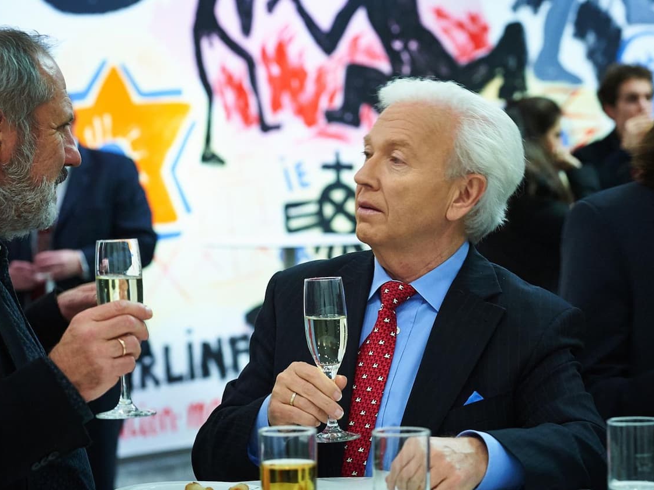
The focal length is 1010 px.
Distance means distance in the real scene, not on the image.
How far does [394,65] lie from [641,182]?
3.69 metres

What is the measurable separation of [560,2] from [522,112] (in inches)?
97.4

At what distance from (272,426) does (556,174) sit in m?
2.54

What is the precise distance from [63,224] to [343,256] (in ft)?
6.95

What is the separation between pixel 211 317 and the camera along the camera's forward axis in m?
5.71

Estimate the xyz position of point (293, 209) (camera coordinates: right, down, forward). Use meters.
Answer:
(-0.20, -0.21, 5.94)

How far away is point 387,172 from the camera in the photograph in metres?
2.47

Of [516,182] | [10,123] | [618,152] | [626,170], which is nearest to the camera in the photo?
[10,123]

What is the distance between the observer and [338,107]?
6070mm

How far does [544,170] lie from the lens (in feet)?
14.1

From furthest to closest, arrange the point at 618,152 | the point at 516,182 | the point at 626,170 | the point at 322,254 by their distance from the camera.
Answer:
the point at 322,254 > the point at 618,152 > the point at 626,170 > the point at 516,182

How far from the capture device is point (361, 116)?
6.13 m

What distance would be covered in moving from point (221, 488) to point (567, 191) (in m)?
3.01

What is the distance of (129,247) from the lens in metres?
2.05

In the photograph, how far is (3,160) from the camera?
7.04 feet

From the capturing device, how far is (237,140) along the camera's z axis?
5.75m

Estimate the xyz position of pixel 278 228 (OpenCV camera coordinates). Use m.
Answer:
(-0.28, -0.09, 5.88)

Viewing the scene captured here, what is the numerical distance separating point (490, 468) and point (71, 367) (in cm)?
84

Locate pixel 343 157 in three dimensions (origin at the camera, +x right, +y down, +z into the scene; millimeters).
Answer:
(100, -524, 6089)

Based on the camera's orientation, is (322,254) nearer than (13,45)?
No

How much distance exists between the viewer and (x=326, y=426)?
7.02ft

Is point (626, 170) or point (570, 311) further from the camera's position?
point (626, 170)

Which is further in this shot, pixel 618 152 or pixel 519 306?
pixel 618 152
